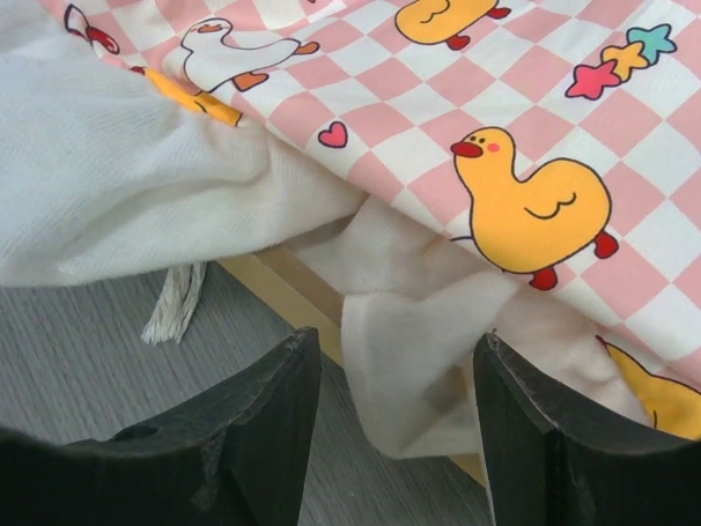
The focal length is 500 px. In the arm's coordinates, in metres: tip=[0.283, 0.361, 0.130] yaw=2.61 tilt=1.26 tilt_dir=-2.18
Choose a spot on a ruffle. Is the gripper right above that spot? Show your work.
Ruffle: at (419, 348)
Going straight down, the gripper lands at: (395, 344)
Gap right in the image ≈ 0.005 m
Gap up in the image ≈ -0.004 m
Image right, in the arm's axes = (cos(yaw), sin(yaw)) = (cos(2.61), sin(2.61)) = (-0.862, 0.507)
Image up, in the arm's axes = (-sin(yaw), cos(yaw)) = (-0.507, -0.862)
Move = gap right × image right + gap up × image up = 0.005 × (-0.862, 0.507) + (-0.004) × (-0.507, -0.862) = (-0.002, 0.006) m
Goal = tip + move = (0.283, 0.361) + (-0.002, 0.006) = (0.281, 0.367) m
Distance to move = √((-0.002)² + 0.006²) = 0.006 m
Lined up (within 0.02 m)? 0.006 < 0.02, so yes
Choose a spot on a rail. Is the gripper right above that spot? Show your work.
Rail: at (293, 290)
Going straight down, the gripper lands at: (395, 344)
Gap right in the image ≈ -0.031 m
Gap up in the image ≈ 0.019 m
Image right, in the arm's axes = (cos(yaw), sin(yaw)) = (cos(2.61), sin(2.61)) = (-0.862, 0.507)
Image up, in the arm's axes = (-sin(yaw), cos(yaw)) = (-0.507, -0.862)
Move = gap right × image right + gap up × image up = -0.031 × (-0.862, 0.507) + 0.019 × (-0.507, -0.862) = (0.017, -0.032) m
Goal = tip + move = (0.283, 0.361) + (0.017, -0.032) = (0.300, 0.329) m
Distance to move = √(0.017² + (-0.032)²) = 0.036 m
Lined up (within 0.02 m)? 0.036 ≥ 0.02, so no
